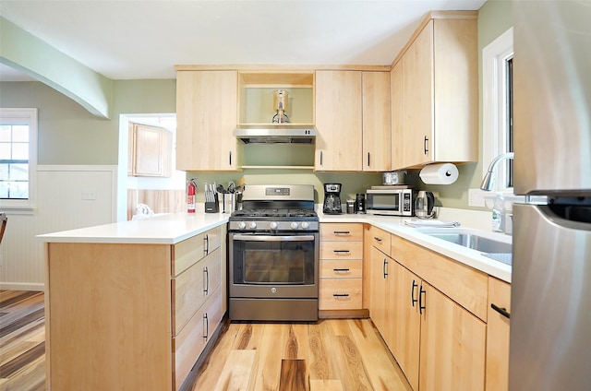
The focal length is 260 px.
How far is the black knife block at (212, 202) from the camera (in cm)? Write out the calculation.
Opposite edges: (214, 192), (214, 213)
Physical span ≈ 20.8 cm
Span in the image = 213 - 192 = 21 px
Depth = focal length · physical span / span in the image = 260 · 20.8 / 21 = 257.5 cm
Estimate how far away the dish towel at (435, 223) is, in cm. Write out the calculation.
Opposite edges: (403, 222), (460, 223)
Physical span ≈ 37.0 cm
Span in the image = √((460 - 403)² + (223 - 222)²) = 57 px
Depth = focal length · physical span / span in the image = 260 · 37.0 / 57 = 168.8 cm
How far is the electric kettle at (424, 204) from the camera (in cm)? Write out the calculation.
Opposite edges: (424, 190), (424, 218)
Physical span ≈ 23.6 cm
Span in the image = 218 - 190 = 28 px
Depth = focal length · physical span / span in the image = 260 · 23.6 / 28 = 219.1 cm
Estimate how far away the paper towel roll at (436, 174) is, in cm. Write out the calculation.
Opposite edges: (419, 174), (459, 174)
Physical span ≈ 28.6 cm
Span in the image = 459 - 419 = 40 px
Depth = focal length · physical span / span in the image = 260 · 28.6 / 40 = 185.9 cm
